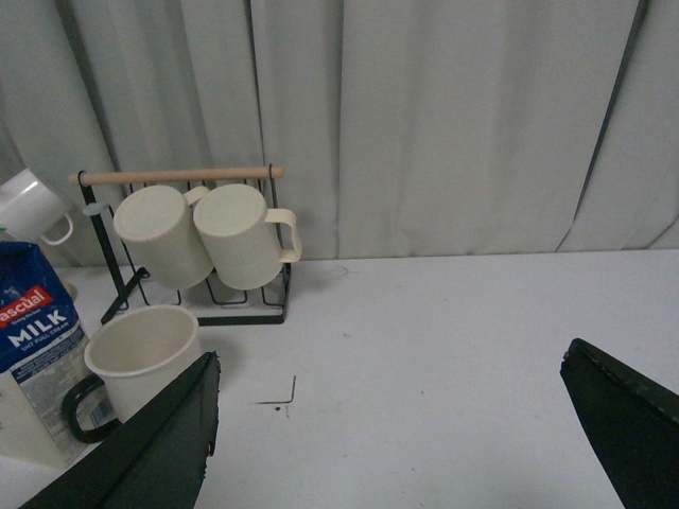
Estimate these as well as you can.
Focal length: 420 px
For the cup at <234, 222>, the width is 9.8 cm.
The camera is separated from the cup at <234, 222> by 43.3 cm.
